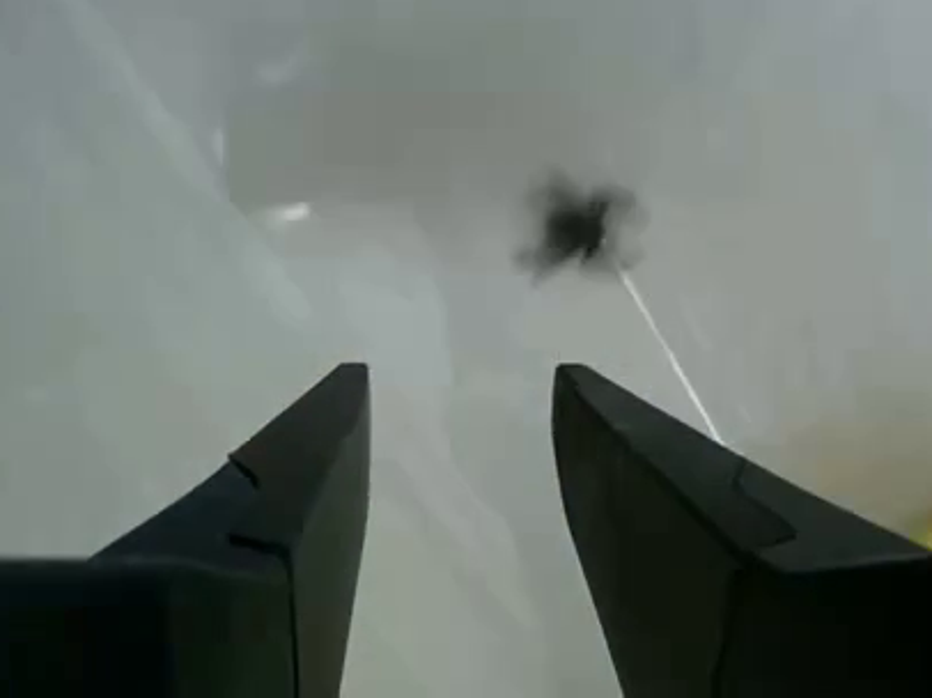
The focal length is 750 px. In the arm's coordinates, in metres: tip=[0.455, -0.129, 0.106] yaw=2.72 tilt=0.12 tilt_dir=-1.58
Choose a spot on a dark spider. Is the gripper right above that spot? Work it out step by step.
Dark spider: pixel (584, 214)
Going straight down, the gripper lands at: (464, 258)
Gap right in the image ≈ 0.033 m
Gap up in the image ≈ 0.012 m
Image right, in the arm's axes = (cos(yaw), sin(yaw)) = (cos(2.72), sin(2.72)) = (-0.912, 0.409)
Image up, in the arm's axes = (-sin(yaw), cos(yaw)) = (-0.409, -0.912)
Move = gap right · image right + gap up · image up = 0.033 · (-0.912, 0.409) + 0.012 · (-0.409, -0.912) = (-0.035, 0.003) m
Target = tip + move = (0.455, -0.129) + (-0.035, 0.003) = (0.420, -0.126) m
Length of the move = √((-0.035)² + 0.003²) = 0.035 m
Lined up (within 0.02 m)? 0.035 ≥ 0.02, so no
